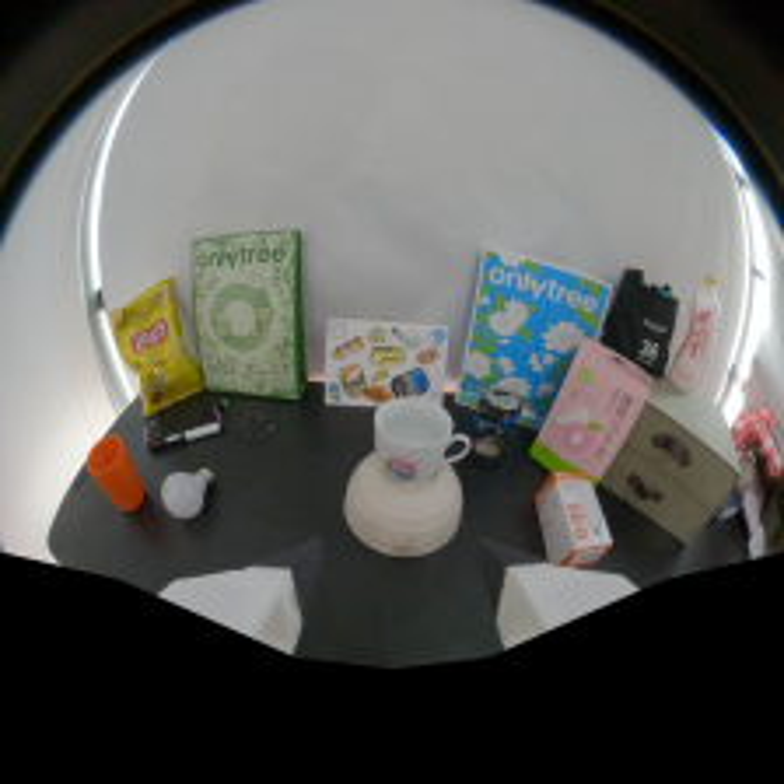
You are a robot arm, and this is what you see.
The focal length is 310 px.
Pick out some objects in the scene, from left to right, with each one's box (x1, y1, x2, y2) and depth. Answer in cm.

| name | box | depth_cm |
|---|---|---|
| yellow chip bag | [108, 276, 203, 416] | 41.6 |
| white light bulb | [161, 469, 214, 518] | 28.1 |
| green onlytree box | [192, 228, 308, 399] | 43.0 |
| white bowl | [343, 452, 462, 556] | 29.5 |
| white cup | [374, 399, 472, 483] | 32.9 |
| blue floral box | [455, 245, 612, 430] | 42.3 |
| pink green package | [528, 336, 654, 483] | 36.4 |
| white orange box | [536, 472, 612, 567] | 27.9 |

